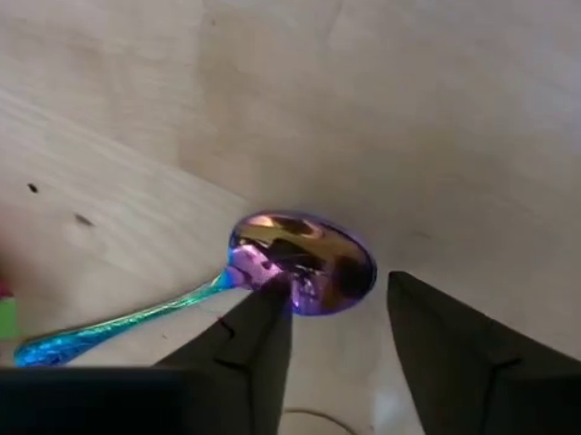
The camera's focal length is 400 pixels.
1. Camera distance of the point at (212,154)? Reply in plain English.
114 mm, roughly.
2. In this picture, how far from the camera is the iridescent spoon at pixel (299,262)? Reply in plain English.
Somewhere near 110 mm.
3. Tell me whether the point at (45,183) is closer to the camera than the point at (443,138). Return a boolean.
False
4. At what distance from the camera does the point at (250,176) appear? Reply in plain English.
Close to 114 mm.
5. How far from the camera would you say the point at (70,343) is? Reply in plain English.
Depth: 162 mm.
6. Checking: how far is the point at (42,48) from my camera right now? Reply in plain English.
Approximately 115 mm.
